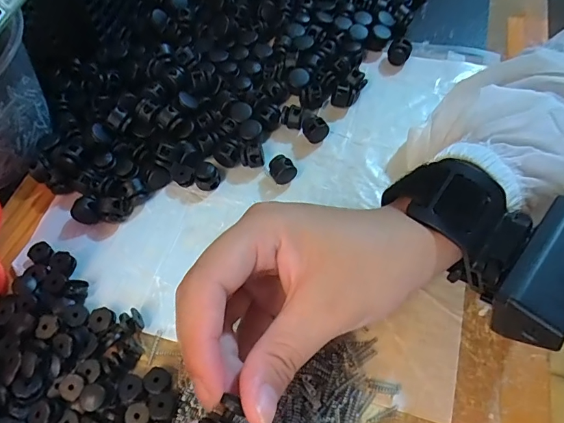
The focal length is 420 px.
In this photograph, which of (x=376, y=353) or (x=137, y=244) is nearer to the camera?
(x=376, y=353)

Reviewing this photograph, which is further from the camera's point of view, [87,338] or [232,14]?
[232,14]

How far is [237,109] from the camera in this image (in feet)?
0.986

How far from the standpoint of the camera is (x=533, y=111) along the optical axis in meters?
0.215

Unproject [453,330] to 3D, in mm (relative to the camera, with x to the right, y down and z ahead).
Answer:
(96, 66, 236)

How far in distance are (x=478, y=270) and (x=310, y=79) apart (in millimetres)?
183

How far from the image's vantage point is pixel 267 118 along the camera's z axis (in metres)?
0.294

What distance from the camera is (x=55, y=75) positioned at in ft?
1.079

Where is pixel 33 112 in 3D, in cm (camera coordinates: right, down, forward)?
(-17.4, -6.9, 29.1)

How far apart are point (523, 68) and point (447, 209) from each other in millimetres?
123

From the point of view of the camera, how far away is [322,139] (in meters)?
0.299

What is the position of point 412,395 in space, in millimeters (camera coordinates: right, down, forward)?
(69, 97, 222)

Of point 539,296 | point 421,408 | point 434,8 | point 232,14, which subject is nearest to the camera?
point 539,296

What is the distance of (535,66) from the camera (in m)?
0.247

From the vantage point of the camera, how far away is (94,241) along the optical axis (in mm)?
272

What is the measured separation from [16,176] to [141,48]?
0.454 ft

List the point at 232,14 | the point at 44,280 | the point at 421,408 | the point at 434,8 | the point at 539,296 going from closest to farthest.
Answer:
the point at 539,296
the point at 421,408
the point at 44,280
the point at 232,14
the point at 434,8

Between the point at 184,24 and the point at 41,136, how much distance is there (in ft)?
0.453

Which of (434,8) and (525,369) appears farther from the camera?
(434,8)

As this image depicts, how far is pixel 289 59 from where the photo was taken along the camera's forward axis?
324mm

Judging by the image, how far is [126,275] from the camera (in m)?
0.257

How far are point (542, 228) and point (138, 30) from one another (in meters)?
0.327

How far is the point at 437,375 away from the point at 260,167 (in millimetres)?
166
